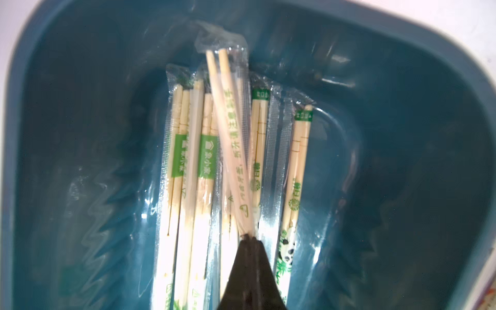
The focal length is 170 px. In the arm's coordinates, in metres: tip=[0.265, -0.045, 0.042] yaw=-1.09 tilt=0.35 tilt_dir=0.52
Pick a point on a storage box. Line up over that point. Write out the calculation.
Storage box: pixel (389, 70)
Going straight down, the gripper lands at: (248, 224)
Offset right in the picture ≈ 0.053 m
Offset up in the picture ≈ 0.082 m
Picture right, in the arm's axes = (cos(yaw), sin(yaw)) = (cos(-1.09), sin(-1.09)) = (0.462, -0.887)
Picture up, in the arm's axes = (-sin(yaw), cos(yaw)) = (0.887, 0.462)
Move = offset right × picture right + offset up × picture up = 0.053 × (0.462, -0.887) + 0.082 × (0.887, 0.462) = (0.097, -0.009) m
Goal = tip + move = (0.265, -0.045) + (0.097, -0.009) = (0.362, -0.054) m
Length of the move = √(0.097² + (-0.009)²) = 0.097 m
Lined up before moving (within 0.02 m)? 0.097 ≥ 0.02, so no
